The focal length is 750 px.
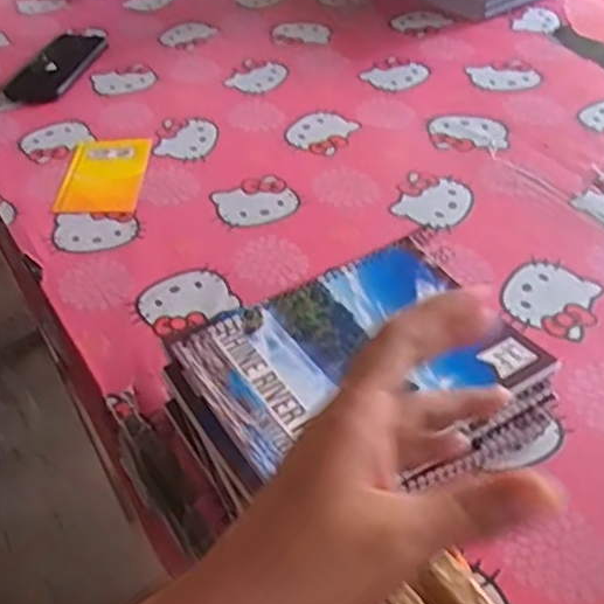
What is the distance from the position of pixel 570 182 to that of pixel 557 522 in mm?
379

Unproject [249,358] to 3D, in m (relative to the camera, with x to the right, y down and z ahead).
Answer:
(-0.034, 0.036, 0.480)

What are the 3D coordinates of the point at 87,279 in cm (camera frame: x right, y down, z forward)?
(-18.6, -1.9, 63.1)

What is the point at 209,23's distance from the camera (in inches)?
40.19

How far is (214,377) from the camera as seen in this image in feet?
1.54

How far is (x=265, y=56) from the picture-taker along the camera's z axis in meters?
0.95

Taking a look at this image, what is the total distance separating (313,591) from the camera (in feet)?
0.78

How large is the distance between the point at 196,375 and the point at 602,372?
296mm

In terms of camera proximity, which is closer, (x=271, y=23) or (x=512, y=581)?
(x=512, y=581)

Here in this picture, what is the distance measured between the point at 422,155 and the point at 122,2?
0.59 metres

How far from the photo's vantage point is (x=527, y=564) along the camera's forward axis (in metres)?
0.44

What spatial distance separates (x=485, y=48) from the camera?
94.8cm

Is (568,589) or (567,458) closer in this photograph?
(568,589)

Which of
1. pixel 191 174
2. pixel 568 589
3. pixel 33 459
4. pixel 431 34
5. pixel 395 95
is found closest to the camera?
pixel 568 589

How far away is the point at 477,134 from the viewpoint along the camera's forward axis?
797 millimetres

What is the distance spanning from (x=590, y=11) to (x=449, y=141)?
0.41m

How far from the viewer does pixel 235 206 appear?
710 millimetres

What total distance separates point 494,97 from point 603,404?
444mm

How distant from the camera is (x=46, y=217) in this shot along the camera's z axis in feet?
2.29

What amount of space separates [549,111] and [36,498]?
1220 millimetres

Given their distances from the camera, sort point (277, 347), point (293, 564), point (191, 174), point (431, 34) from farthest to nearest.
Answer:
point (431, 34) > point (191, 174) > point (277, 347) > point (293, 564)

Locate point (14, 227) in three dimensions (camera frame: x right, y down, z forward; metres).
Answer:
(-0.272, -0.071, 0.687)
